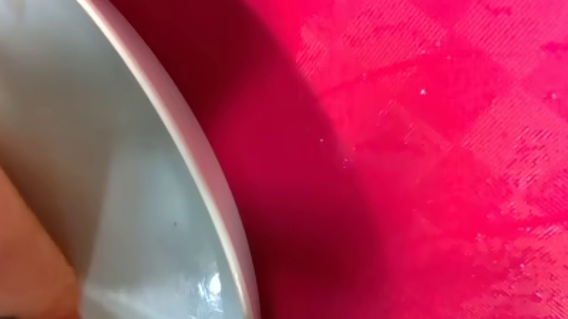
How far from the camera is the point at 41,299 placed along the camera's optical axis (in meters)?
0.11

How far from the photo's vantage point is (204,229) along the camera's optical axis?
0.09 metres

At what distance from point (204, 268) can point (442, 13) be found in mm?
66

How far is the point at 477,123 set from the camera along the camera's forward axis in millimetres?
74

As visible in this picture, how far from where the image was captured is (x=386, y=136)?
0.08 meters

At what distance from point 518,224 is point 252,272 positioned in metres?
0.05

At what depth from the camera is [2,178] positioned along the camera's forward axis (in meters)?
0.10

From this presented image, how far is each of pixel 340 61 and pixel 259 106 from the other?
0.054ft

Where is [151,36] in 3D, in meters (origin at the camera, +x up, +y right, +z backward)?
(0.023, -0.025, -0.087)

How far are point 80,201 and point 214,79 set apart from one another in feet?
0.15

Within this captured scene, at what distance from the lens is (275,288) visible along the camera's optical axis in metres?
0.10

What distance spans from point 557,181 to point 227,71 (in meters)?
0.06

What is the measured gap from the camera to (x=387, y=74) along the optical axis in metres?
0.08

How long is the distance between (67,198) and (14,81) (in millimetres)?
28

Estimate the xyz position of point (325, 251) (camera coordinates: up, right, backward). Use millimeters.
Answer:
(-18, 8, -89)

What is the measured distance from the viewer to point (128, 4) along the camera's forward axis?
0.284 feet

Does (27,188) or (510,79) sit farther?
(27,188)

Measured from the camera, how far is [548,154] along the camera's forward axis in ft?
0.24

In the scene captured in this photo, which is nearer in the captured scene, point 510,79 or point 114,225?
point 510,79

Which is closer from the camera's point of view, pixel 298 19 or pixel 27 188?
pixel 298 19

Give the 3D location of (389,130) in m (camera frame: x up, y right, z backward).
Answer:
(0.005, 0.017, -0.079)
